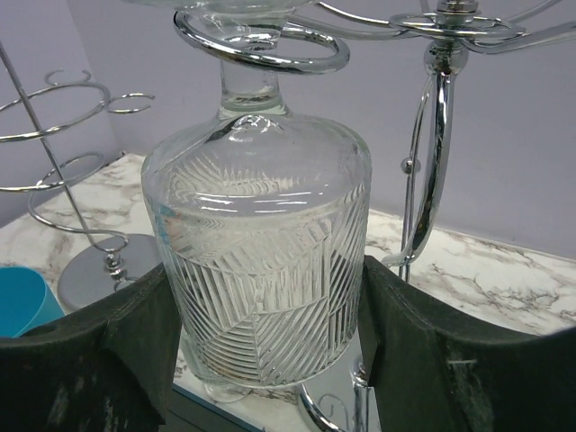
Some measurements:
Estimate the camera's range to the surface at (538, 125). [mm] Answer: 425 millimeters.
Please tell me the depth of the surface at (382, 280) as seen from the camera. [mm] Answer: 116 millimeters.
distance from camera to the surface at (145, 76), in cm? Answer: 65.5 centimeters.
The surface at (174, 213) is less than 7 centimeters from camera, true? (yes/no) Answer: No.
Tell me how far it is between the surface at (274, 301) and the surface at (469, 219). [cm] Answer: 50.6 centimeters.
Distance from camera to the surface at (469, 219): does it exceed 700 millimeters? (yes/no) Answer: No.
